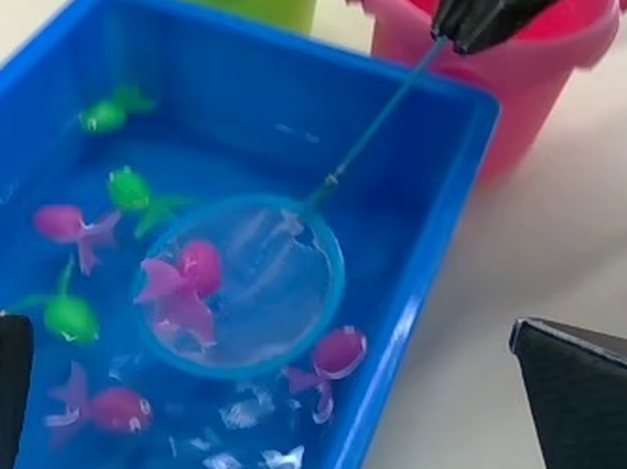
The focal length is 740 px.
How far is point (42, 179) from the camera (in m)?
0.337
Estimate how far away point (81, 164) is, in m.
0.356
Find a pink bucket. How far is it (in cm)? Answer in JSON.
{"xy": [556, 42], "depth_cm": 30.7}
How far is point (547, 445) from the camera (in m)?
0.095
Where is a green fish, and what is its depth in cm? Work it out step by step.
Position in the image: (106, 115)
Opposite edges: (82, 129), (143, 95)
Apparent size = √((143 - 82)² + (129 - 95)²) = 70 px
Actual size ≈ 3.6 cm
Distance = focal length · actual size / apparent size = 740 · 3.6 / 70 = 38.1 cm
